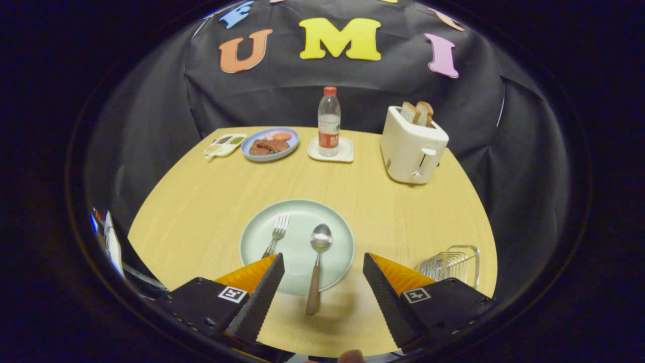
From the viewpoint of this photo, the wooden table at pixel (201, 201) is 335 mm away.
The small sauce dish at pixel (224, 143) sits 528 mm from the camera.
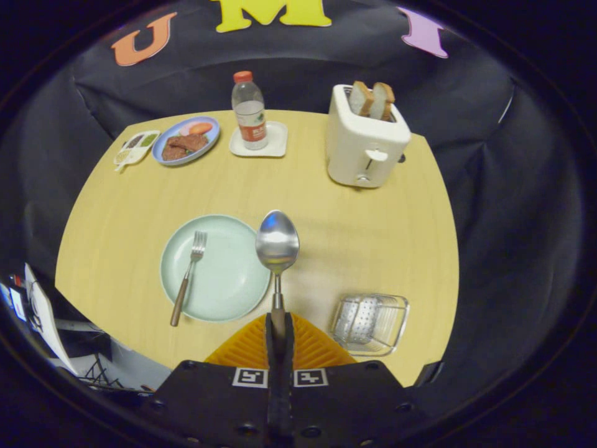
From the viewpoint of this photo, the pale green plate at pixel (228, 292) is 308 mm away.
The fork at pixel (183, 290) sits 279 mm from the camera.
